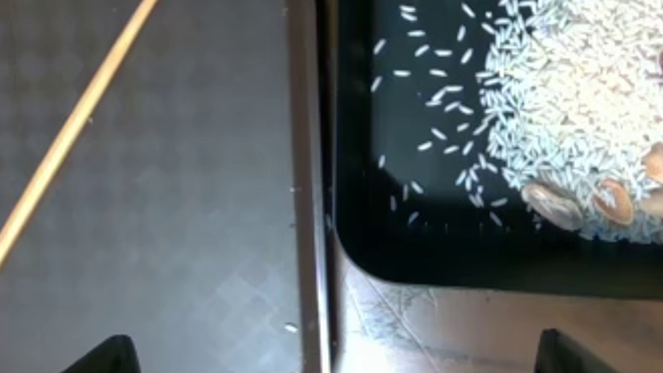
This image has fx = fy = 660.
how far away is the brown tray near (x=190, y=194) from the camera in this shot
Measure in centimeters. 29.3 centimetres
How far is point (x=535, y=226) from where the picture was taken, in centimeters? 27.3 centimetres
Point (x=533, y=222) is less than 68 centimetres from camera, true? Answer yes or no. yes
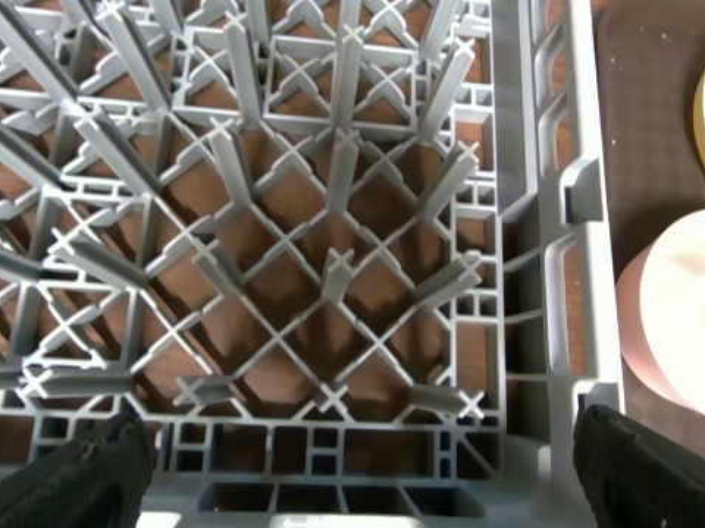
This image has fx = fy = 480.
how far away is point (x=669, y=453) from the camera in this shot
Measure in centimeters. 7.1 centimetres
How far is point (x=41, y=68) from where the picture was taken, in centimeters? 25.2 centimetres
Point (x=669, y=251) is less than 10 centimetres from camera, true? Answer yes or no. no
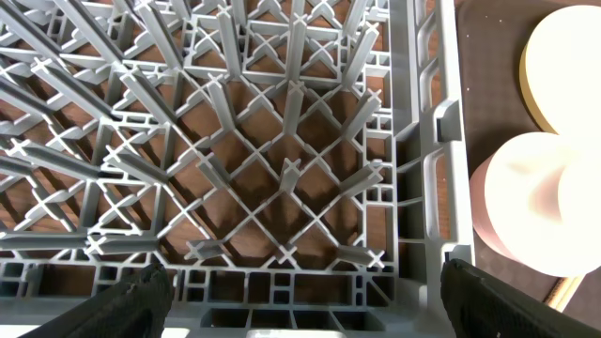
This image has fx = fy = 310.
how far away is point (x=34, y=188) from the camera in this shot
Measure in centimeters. 24.2 centimetres
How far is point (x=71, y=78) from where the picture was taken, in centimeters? 21.0 centimetres
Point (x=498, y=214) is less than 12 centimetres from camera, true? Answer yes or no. no
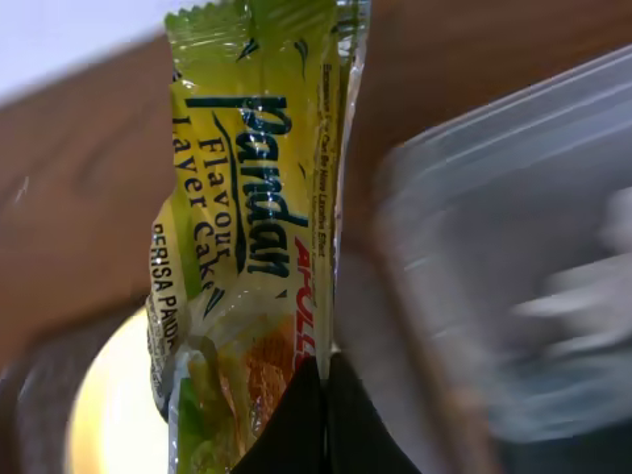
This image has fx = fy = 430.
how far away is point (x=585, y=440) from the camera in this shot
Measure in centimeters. 24.2 centimetres
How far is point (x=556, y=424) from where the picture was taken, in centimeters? 24.6 centimetres
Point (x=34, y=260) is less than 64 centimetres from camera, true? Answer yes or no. yes
